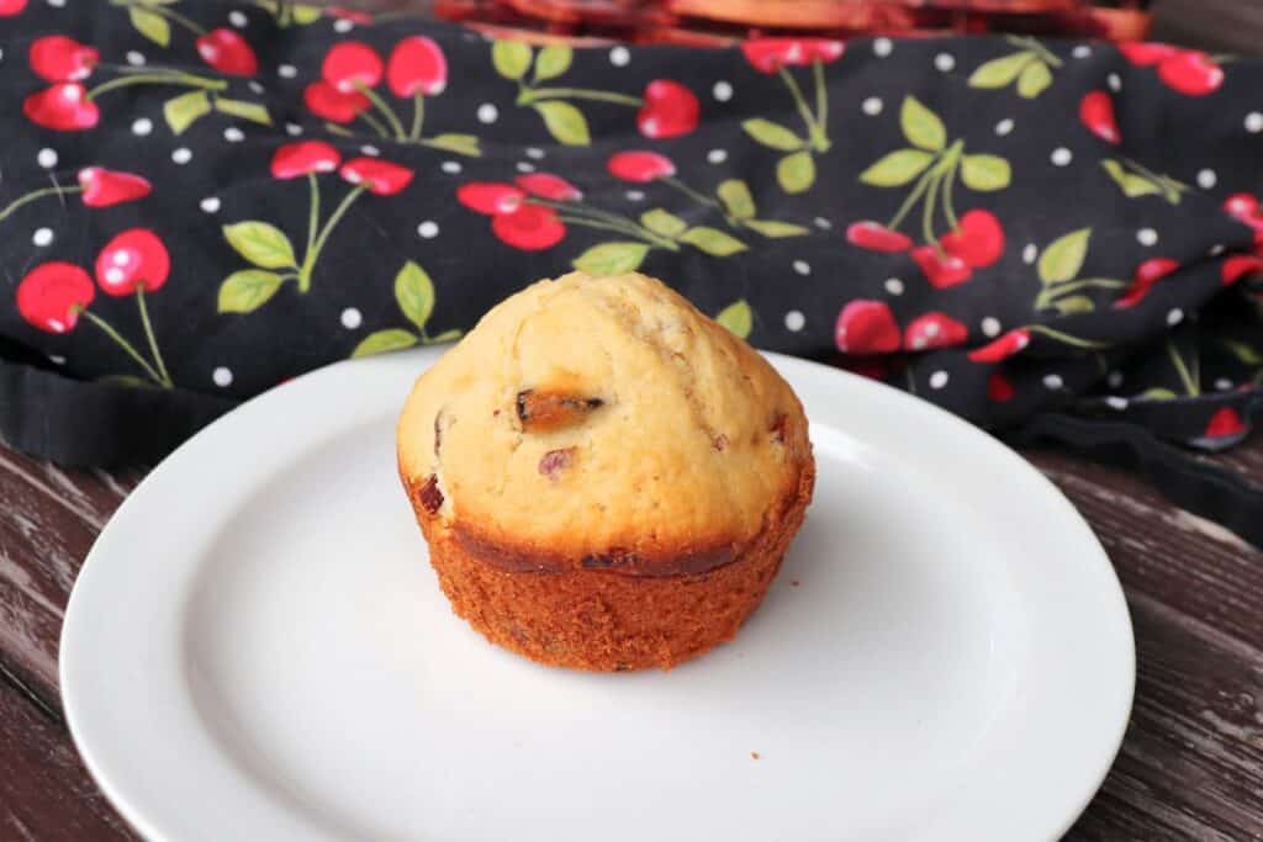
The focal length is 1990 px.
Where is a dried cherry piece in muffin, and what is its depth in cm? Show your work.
Position in the image: (553, 409)
Endpoints: (518, 412), (603, 404)
Apparent size = √((603 - 518)² + (412 - 404)²) = 85 px
Actual size ≈ 1.5 cm
Depth = focal length · actual size / apparent size = 1990 · 1.5 / 85 = 35.1 cm
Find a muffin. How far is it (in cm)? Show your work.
Position in the image: (602, 474)
Endpoints: (413, 390), (781, 554)
Apparent size = √((781 - 413)² + (554 - 390)²) = 403 px
Actual size ≈ 7.1 cm
Depth = focal length · actual size / apparent size = 1990 · 7.1 / 403 = 35.1 cm
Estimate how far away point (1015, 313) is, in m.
0.45
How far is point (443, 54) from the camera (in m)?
0.50
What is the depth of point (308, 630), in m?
0.37
